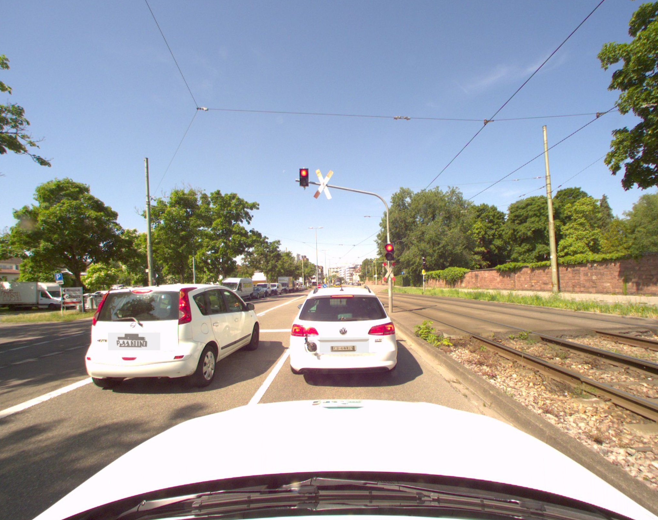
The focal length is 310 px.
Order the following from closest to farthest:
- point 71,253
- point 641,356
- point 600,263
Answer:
point 641,356, point 600,263, point 71,253

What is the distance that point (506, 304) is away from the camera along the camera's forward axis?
15.0m

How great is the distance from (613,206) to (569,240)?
1633 centimetres

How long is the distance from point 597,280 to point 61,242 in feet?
114

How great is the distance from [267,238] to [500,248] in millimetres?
58344

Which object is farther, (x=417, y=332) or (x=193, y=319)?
(x=417, y=332)

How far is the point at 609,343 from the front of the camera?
21.9 feet

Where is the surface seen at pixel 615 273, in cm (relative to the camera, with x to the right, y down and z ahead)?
(1504, 70, 1617)

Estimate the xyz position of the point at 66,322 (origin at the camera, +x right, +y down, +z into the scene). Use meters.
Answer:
(-15.69, 3.71, 18.80)

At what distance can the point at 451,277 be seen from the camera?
3837 centimetres

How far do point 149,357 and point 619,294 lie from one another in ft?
69.2

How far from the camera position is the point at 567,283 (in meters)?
19.7

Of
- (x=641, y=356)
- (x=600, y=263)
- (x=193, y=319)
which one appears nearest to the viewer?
(x=193, y=319)

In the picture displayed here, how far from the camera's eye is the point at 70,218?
2360 cm

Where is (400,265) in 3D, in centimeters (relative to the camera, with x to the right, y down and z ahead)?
(1363, 108, 5928)

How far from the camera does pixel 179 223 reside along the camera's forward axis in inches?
1004

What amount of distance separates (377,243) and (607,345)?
188ft

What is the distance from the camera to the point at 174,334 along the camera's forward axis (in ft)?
13.8

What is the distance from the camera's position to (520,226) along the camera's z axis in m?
76.9

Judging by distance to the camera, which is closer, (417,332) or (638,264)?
(417,332)

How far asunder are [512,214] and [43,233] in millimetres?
87630

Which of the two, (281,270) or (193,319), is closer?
(193,319)

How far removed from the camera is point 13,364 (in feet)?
23.0
